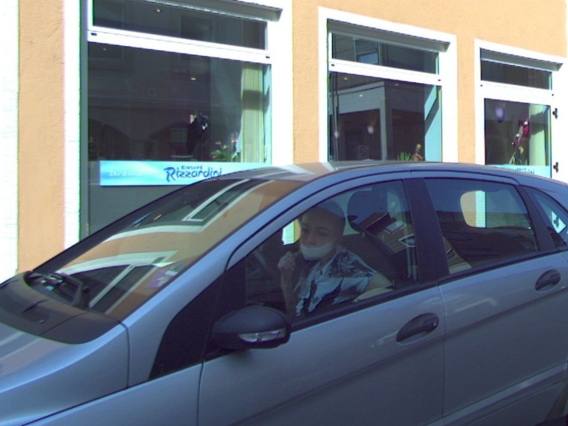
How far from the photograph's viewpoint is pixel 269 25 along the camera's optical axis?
6.00 metres

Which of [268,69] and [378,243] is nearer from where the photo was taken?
[378,243]

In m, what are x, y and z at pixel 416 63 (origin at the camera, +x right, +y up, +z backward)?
(1.90, 2.07, -8.44)

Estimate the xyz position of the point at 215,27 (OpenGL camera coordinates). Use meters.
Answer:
(-0.80, 2.15, -7.39)

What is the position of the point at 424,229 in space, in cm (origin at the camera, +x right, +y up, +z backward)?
(91, -10, -384)

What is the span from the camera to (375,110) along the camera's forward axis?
493 inches

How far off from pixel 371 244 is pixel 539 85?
19.3 feet

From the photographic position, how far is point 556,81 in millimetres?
8366

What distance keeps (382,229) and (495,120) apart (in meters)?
6.36

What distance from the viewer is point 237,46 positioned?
5931mm

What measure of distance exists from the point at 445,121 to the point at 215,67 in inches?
113

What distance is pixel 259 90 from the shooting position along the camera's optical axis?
646 centimetres

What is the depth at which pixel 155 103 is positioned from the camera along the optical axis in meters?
10.8

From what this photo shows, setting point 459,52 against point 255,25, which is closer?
point 255,25

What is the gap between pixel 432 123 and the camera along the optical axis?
7.62 m

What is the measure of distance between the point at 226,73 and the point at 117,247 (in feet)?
14.2

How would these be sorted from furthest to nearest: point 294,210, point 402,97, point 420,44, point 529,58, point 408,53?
point 402,97 → point 408,53 → point 529,58 → point 420,44 → point 294,210

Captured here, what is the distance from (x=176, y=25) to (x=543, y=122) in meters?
5.41

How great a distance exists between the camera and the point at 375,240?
164 inches

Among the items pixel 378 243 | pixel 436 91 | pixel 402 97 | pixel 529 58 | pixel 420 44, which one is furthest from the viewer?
pixel 402 97

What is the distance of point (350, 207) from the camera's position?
2.79m

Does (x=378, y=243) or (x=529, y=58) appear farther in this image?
(x=529, y=58)

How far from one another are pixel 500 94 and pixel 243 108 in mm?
3590
